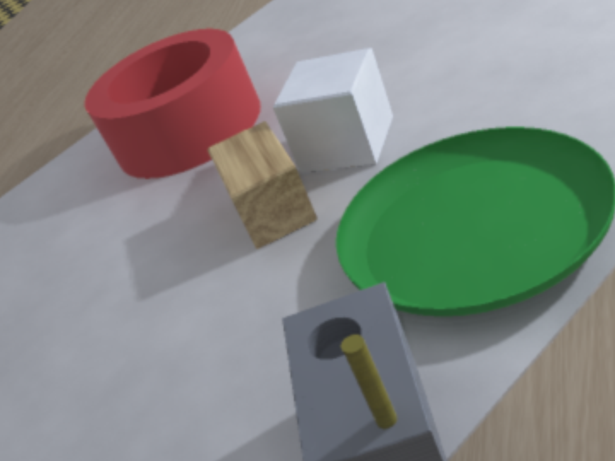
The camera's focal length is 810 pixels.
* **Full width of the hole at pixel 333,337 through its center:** 21 millimetres
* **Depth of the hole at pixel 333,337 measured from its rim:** 12 millimetres
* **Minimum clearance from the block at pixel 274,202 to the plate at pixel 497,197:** 27 millimetres
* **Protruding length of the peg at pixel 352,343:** 37 millimetres
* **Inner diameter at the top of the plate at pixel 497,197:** 130 millimetres
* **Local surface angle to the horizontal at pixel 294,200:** 90°
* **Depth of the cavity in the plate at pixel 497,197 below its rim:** 12 millimetres
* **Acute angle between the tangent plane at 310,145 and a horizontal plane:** 90°
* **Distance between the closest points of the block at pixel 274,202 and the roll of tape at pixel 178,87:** 57 millimetres
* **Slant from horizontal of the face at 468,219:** 0°
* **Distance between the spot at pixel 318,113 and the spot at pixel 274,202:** 60 millimetres
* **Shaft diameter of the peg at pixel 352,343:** 7 millimetres
